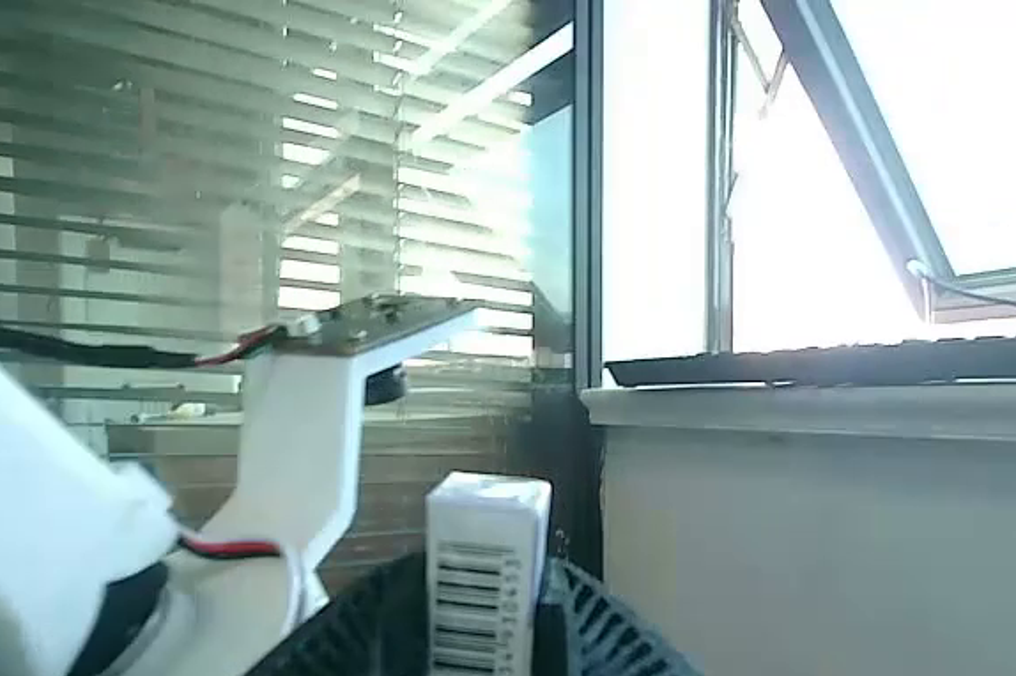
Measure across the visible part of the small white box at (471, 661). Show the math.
Physical size ≈ 1.6 cm
Edges: (429, 659), (531, 666)
Apparent size = √((531 − 429)² + (666 − 659)²) = 102 px
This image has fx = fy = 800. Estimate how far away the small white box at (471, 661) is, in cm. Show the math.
Depth = focal length × physical size ÷ apparent size = 800 × 1.6 ÷ 102 = 12.5 cm
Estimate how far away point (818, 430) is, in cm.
51.3
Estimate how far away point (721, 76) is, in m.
0.87
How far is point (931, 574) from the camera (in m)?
0.48
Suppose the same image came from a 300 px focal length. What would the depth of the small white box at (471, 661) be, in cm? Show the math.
Depth = focal length × physical size ÷ apparent size = 300 × 1.6 ÷ 102 = 4.7 cm
